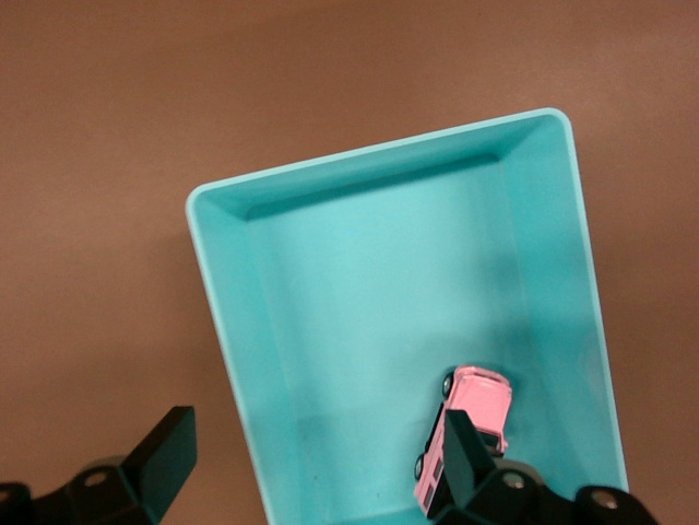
Distance from the claw tips to the pink jeep is estimated at 212 mm.
The gap between the jaw tips and the teal bin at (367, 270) is about 204 mm.
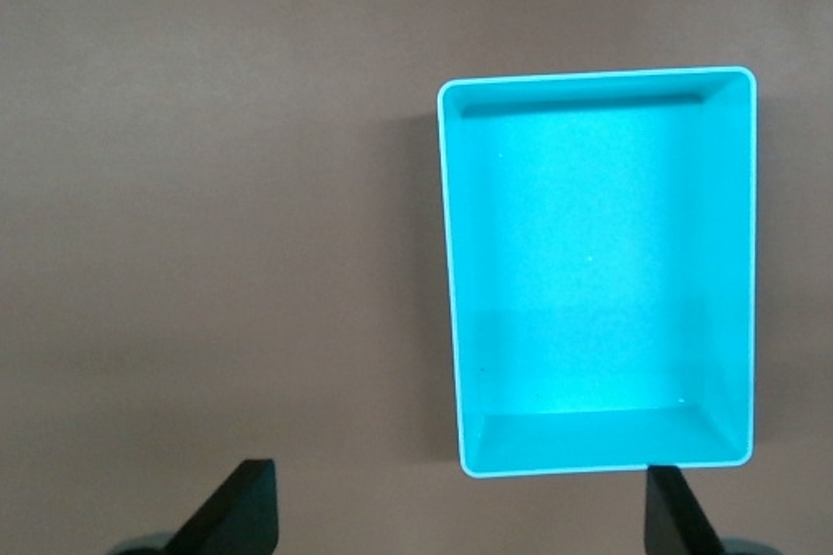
Distance from the claw tips to the teal bin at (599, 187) is estimated at 435 mm.
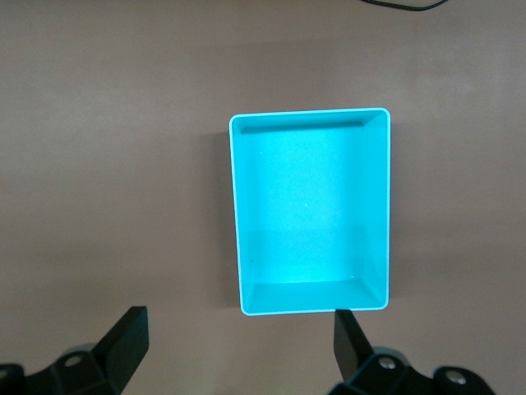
Distance from the claw tips to the teal bin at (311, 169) is estimated at 435 mm.
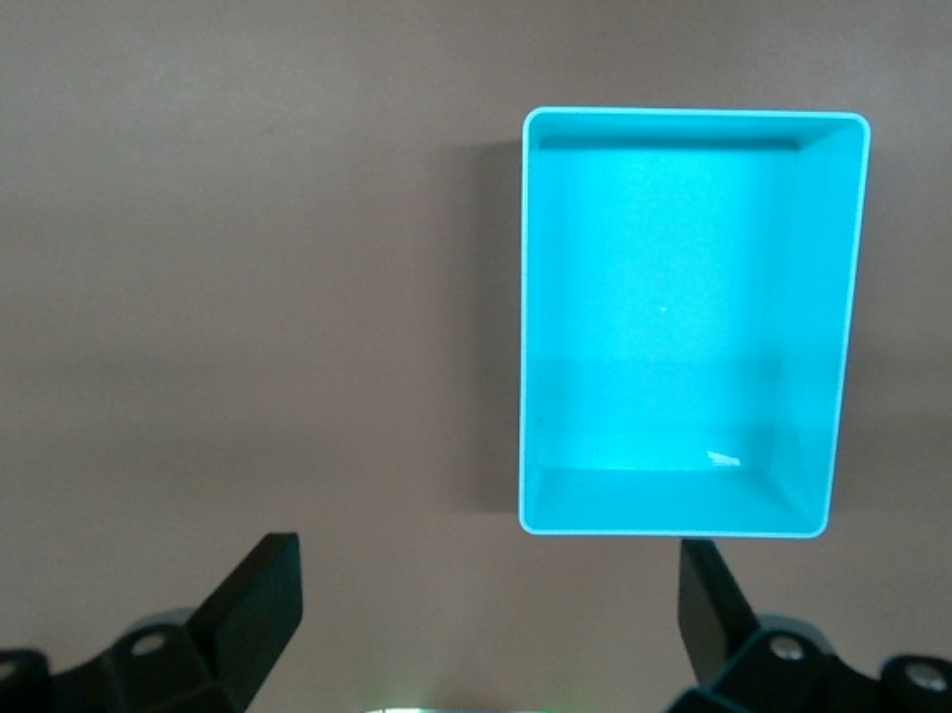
Distance from the claw tips to the teal bin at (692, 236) is estimated at 428 mm.
